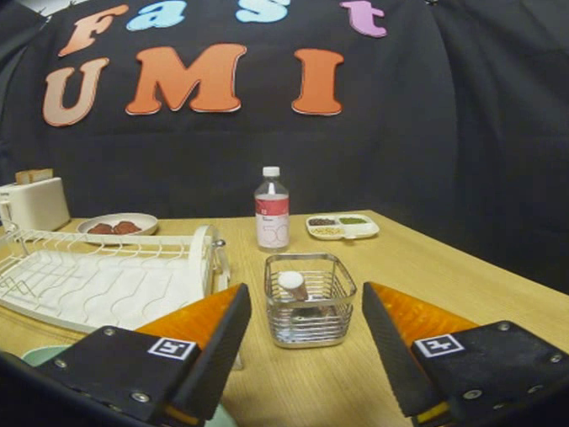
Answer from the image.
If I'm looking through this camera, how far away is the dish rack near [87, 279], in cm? Estimated at 31.8 cm.
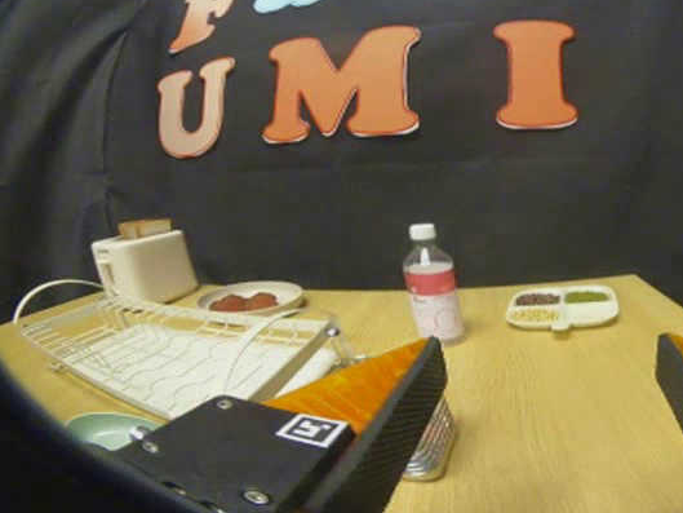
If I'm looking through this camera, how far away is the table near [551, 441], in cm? Estimated at 27.0 cm.
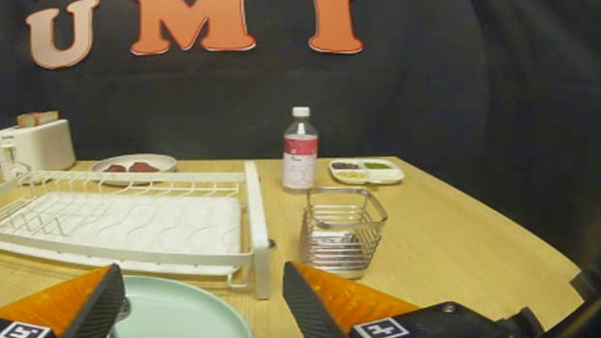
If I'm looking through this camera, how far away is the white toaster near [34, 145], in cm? Estimated at 48.1 cm.
